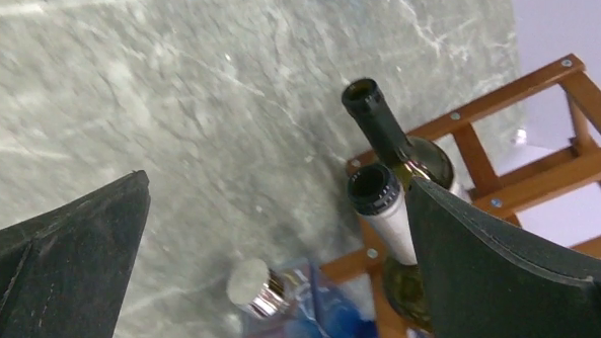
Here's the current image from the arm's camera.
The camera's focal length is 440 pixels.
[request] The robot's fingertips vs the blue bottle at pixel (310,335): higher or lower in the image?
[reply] higher
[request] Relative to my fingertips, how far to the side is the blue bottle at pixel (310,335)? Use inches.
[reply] right by 0.7
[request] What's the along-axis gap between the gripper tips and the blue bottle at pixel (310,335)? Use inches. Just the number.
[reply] 0.4
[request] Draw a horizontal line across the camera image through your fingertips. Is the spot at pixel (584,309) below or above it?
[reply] below
